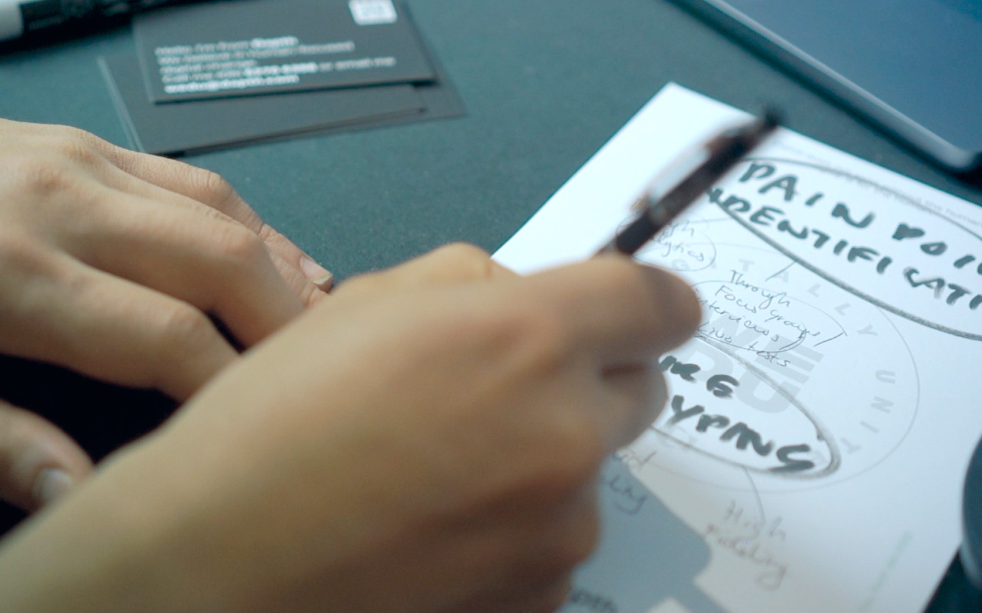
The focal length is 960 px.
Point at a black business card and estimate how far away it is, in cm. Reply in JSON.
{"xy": [245, 114], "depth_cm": 29.6}
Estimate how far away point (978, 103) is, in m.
0.289
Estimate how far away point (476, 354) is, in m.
0.163
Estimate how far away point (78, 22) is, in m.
0.319
